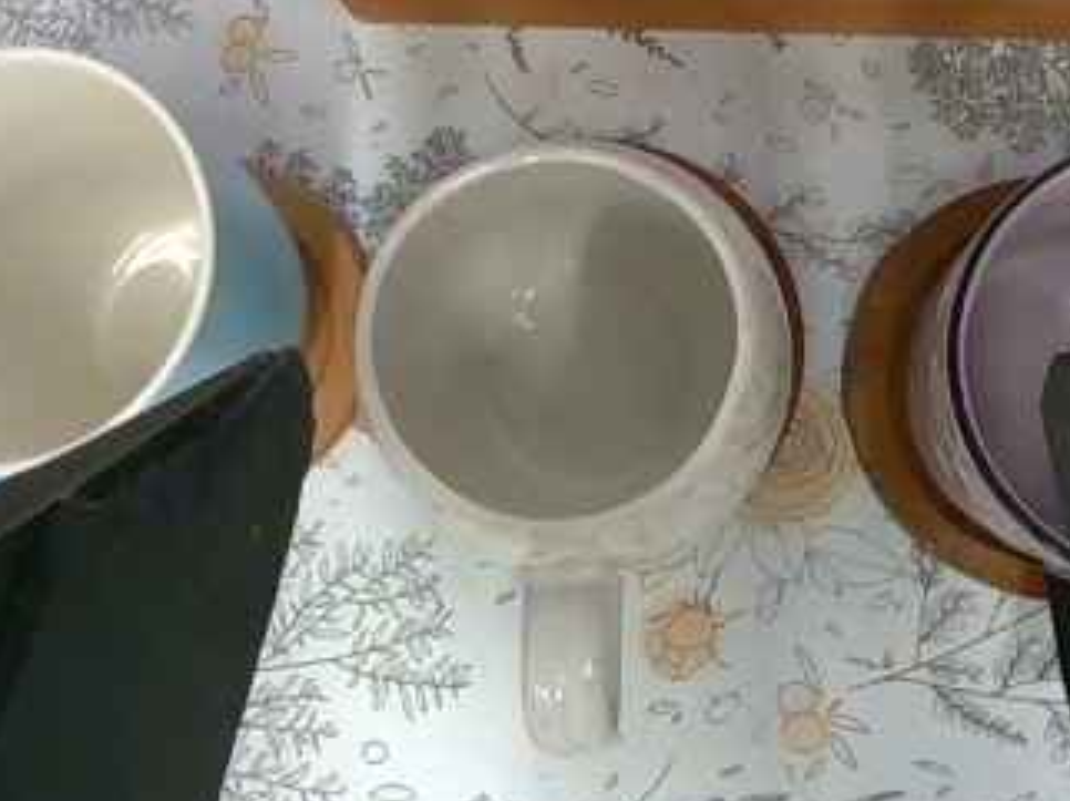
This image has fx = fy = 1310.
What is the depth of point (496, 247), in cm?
30.6
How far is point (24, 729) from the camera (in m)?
0.09
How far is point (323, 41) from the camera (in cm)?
36.7
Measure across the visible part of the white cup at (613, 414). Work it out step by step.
Real size ~ 7.9 cm
Edge pixels: (431, 511), (787, 323)
Apparent size = sqrt((787 - 431)**2 + (511 - 323)**2) = 403 px
